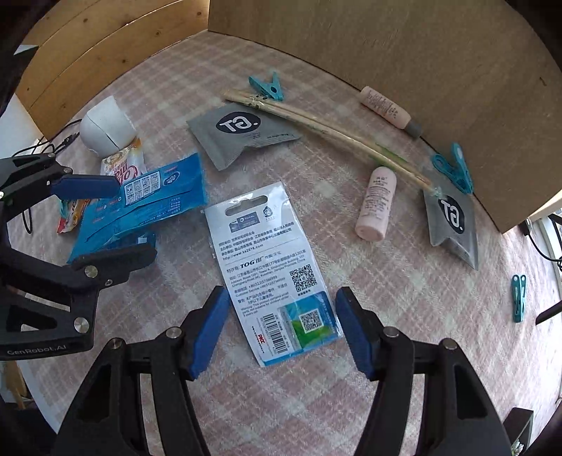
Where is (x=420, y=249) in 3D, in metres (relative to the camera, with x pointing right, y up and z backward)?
(0.104, -0.012, -0.137)

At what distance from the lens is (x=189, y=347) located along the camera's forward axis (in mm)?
69

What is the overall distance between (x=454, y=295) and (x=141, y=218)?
236 millimetres

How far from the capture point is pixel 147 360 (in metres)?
0.060

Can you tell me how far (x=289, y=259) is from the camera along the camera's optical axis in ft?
0.427

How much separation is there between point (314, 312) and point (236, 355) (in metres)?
0.055

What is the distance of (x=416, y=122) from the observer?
0.516 ft

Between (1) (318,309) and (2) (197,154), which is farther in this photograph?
(2) (197,154)

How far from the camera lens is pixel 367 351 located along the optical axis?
0.224 ft

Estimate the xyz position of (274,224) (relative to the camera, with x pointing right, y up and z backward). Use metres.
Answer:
(-0.005, 0.006, -0.136)

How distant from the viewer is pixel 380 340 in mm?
72

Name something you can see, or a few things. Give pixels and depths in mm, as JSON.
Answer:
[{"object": "checked tabletop", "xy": [404, 315], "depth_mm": 123}, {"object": "white card pack", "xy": [272, 270], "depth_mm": 128}]

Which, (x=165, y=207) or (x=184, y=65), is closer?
(x=165, y=207)

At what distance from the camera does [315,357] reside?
0.116m

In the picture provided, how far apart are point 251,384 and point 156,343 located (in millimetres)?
74

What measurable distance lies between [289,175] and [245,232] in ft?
0.173

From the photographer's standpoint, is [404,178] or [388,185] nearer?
[388,185]

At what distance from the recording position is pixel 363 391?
108 mm
